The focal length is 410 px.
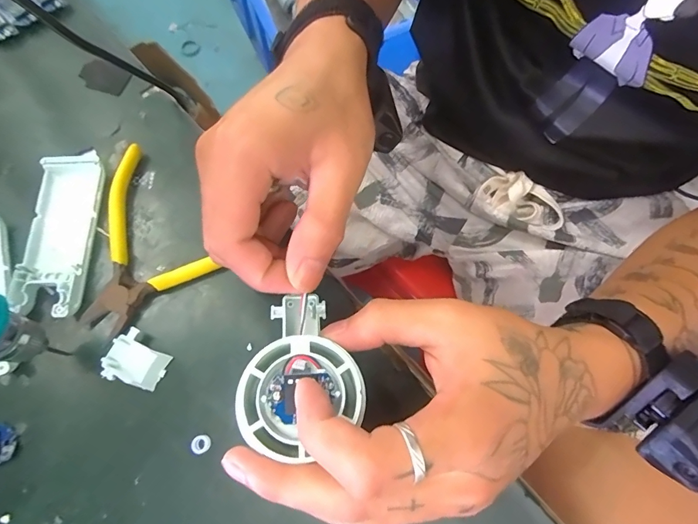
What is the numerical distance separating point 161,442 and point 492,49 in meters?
0.365

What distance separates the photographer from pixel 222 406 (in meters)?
0.229

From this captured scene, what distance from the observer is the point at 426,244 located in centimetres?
47.8

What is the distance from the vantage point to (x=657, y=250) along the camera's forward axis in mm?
272

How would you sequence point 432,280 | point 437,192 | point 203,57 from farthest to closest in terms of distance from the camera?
point 203,57
point 432,280
point 437,192

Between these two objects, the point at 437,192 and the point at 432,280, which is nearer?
the point at 437,192

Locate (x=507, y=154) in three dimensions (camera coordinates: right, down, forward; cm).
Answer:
(15.2, -10.2, 38.7)

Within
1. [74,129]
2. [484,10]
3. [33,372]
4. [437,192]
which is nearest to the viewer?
[33,372]

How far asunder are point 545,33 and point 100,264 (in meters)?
0.352

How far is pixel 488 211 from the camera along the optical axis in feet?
1.291

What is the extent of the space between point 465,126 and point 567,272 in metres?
0.171

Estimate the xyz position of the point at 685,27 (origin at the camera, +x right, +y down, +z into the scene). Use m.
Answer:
(0.174, -0.121, 0.208)

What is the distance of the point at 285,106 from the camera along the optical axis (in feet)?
0.608

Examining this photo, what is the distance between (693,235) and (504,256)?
0.164 meters

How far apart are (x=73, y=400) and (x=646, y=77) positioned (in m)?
0.387

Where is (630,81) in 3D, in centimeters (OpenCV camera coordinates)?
(17.9, -11.4, 25.6)

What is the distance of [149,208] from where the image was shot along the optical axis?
267mm

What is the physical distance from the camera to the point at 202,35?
1329mm

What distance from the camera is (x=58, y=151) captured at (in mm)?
284

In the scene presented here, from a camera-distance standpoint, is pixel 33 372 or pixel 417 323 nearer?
pixel 417 323

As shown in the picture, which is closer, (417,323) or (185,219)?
(417,323)

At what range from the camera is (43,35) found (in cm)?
32.2

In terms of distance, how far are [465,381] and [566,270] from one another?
267 millimetres
